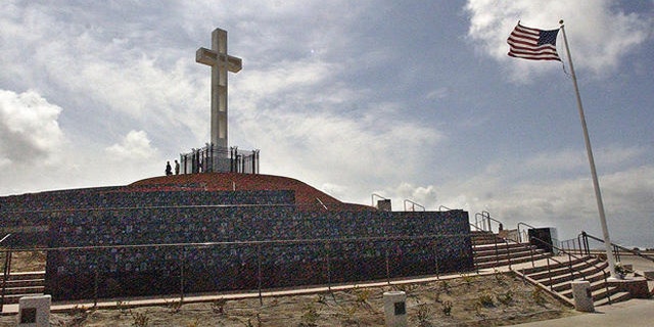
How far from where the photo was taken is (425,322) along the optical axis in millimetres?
9664

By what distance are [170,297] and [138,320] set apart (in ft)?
4.98

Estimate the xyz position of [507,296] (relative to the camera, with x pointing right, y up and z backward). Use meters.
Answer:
(4.67, -3.45, -11.02)

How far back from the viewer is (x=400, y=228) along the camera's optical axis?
13.7 metres

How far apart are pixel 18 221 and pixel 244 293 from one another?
359 inches

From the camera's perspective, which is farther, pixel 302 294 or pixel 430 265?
pixel 430 265

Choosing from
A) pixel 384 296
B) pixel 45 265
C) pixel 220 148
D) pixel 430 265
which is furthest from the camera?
pixel 220 148

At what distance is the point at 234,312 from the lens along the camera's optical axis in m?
8.98

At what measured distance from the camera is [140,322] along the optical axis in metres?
8.37

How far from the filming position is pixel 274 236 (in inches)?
479

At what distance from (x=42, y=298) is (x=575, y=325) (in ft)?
35.3

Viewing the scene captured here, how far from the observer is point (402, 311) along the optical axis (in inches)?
360

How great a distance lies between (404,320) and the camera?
9.12m

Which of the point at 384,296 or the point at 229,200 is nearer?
the point at 384,296

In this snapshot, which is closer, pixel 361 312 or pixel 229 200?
pixel 361 312

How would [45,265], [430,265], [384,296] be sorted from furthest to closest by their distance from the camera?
1. [430,265]
2. [45,265]
3. [384,296]

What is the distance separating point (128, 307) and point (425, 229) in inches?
359

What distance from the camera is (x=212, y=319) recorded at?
871 centimetres

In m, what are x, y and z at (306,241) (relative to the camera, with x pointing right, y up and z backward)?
(-0.57, -2.14, -11.63)

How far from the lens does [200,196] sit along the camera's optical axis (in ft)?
47.4

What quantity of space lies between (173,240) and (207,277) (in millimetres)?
1458

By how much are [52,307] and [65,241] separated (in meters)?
2.31

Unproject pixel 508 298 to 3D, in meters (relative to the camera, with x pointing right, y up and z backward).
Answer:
(4.67, -3.49, -10.95)
